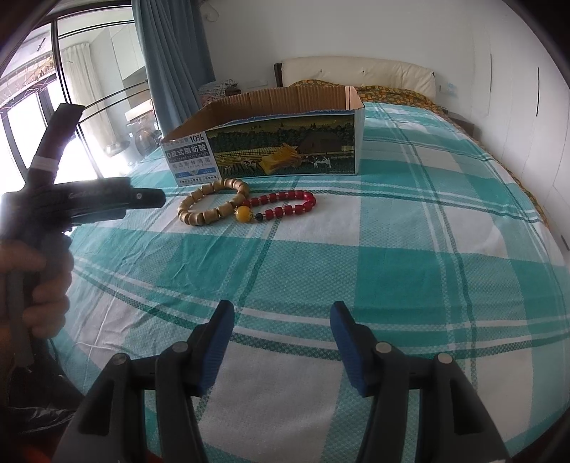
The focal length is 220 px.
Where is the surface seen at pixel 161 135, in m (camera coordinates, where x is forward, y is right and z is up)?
(1.607, -1.100, 1.020)

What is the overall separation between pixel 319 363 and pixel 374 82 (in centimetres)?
243.5

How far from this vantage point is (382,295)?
144mm

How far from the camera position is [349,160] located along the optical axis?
24.4cm

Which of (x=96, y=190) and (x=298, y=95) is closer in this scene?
(x=96, y=190)

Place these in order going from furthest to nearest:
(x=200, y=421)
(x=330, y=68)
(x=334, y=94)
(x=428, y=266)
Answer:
(x=330, y=68) > (x=334, y=94) > (x=428, y=266) > (x=200, y=421)

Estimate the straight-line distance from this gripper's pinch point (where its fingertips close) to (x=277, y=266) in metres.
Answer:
0.052

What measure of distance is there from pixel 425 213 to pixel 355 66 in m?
2.287

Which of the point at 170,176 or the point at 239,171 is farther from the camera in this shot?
the point at 170,176

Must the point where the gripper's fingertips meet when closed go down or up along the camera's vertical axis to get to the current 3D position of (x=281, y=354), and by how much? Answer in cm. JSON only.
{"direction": "down", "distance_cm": 3.2}

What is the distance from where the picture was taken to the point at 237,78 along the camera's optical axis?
2017 mm

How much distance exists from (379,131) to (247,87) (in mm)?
2480

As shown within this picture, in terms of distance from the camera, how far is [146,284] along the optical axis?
185mm

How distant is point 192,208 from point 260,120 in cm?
13.9

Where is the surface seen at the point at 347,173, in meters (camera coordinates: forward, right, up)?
(0.259, 0.085, 0.092)

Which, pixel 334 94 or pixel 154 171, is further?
pixel 154 171

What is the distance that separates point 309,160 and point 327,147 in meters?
0.029

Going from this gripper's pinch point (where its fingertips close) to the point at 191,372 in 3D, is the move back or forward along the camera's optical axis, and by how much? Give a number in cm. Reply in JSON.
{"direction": "back", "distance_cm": 6.4}

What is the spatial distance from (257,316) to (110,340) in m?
0.146

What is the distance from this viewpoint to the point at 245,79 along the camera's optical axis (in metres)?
2.018

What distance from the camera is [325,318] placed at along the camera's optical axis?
0.140 metres

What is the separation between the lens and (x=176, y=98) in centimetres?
137.9

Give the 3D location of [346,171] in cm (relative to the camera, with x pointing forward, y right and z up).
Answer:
(25.6, 8.3, 9.4)

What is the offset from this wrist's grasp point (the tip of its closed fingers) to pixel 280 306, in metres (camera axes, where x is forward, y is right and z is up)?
(0.023, -0.001, -0.006)

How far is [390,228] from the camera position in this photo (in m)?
0.187

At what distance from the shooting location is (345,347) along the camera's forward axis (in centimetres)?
8.8

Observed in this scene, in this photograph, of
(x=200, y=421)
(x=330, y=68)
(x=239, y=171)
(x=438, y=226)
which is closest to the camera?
(x=200, y=421)
